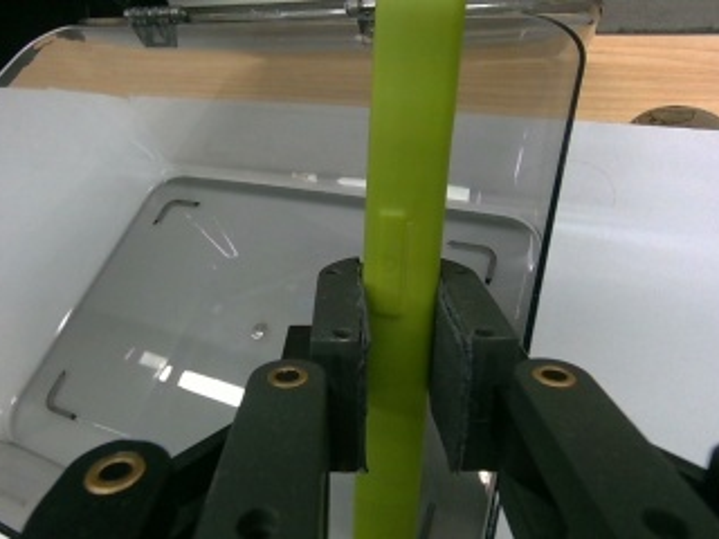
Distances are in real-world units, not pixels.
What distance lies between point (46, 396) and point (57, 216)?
0.288 ft

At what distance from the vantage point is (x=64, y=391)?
23.1 centimetres

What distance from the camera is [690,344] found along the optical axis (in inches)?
7.04

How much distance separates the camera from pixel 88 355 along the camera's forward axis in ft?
0.783

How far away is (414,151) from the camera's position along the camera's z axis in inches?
2.78

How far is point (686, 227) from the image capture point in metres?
0.202

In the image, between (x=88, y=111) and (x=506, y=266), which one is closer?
(x=506, y=266)

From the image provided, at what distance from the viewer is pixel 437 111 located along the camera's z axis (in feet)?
0.230

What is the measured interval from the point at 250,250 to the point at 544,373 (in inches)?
7.77

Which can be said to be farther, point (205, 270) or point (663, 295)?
point (205, 270)

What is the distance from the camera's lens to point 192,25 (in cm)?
19.3

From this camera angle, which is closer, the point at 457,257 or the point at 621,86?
the point at 457,257

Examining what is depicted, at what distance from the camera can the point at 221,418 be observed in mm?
205

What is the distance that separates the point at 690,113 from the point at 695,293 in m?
0.122

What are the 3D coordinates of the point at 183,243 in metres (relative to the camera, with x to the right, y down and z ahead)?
(-0.096, -0.014, 0.263)

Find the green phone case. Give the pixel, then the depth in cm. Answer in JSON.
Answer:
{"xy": [412, 169], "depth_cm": 7.1}

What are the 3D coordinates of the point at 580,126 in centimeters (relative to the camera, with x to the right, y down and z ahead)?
(10.9, -7.0, 24.2)

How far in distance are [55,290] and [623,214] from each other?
10.76 inches
